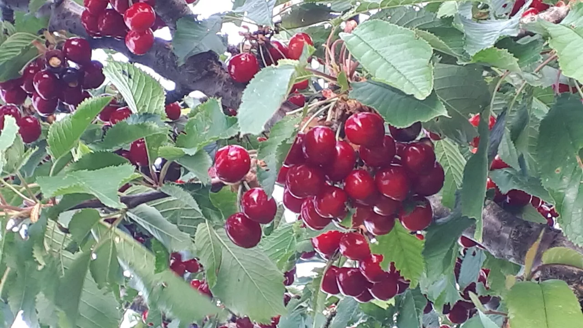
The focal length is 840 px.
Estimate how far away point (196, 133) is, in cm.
55.0
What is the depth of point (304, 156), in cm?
52.1
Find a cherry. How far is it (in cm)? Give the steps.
Position in the image: (365, 129)
Edges: (344, 126), (384, 131)
Size in the image = √((384 − 344)² + (131 − 126)²) = 40 px
Actual size ≈ 2.4 cm
Depth = focal length × actual size / size in the image = 840 × 2.4 / 40 = 50.4 cm
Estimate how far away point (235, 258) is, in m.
0.64
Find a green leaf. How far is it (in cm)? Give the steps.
Position in the image: (396, 104)
Edges: (351, 91), (447, 114)
Size in the image = √((447 − 351)² + (114 − 91)²) = 99 px
Actual size ≈ 5.6 cm
Depth = focal length × actual size / size in the image = 840 × 5.6 / 99 = 47.5 cm
